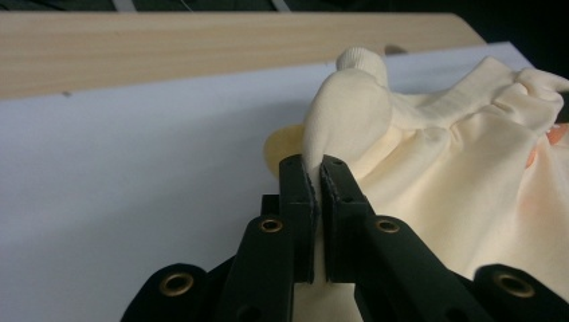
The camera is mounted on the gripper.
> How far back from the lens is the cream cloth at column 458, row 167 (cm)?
18 centimeters
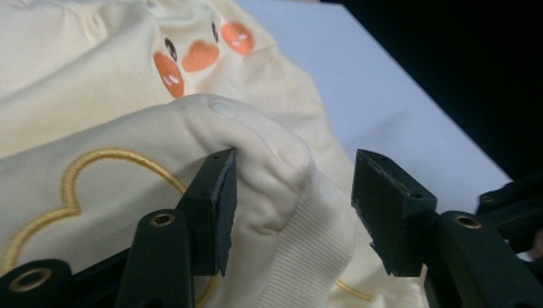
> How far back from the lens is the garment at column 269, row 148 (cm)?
12 centimeters
